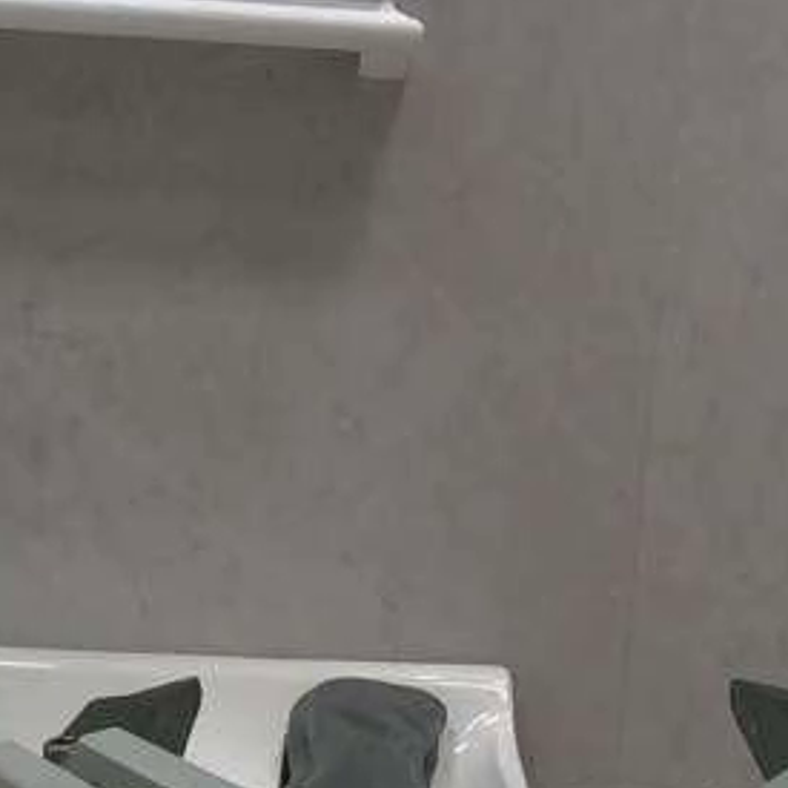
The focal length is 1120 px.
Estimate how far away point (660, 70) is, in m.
0.67
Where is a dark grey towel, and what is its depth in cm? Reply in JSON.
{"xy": [356, 740], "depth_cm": 62.5}
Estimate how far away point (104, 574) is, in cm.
70.5
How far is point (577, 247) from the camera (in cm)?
68.6
